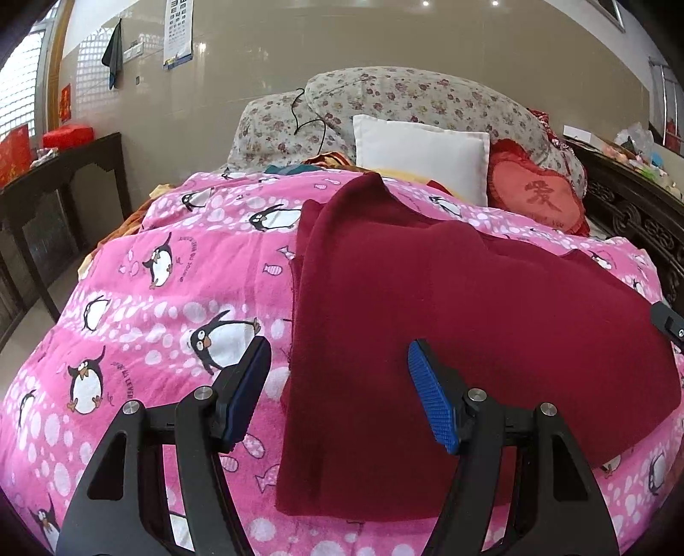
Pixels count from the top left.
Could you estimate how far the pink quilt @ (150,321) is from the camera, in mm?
~172 mm
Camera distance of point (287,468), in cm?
~9.2 cm
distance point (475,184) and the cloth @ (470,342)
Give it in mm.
~642 mm
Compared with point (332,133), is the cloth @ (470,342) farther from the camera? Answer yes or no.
no
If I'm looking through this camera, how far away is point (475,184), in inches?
~24.2 in
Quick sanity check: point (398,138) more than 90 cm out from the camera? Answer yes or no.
no
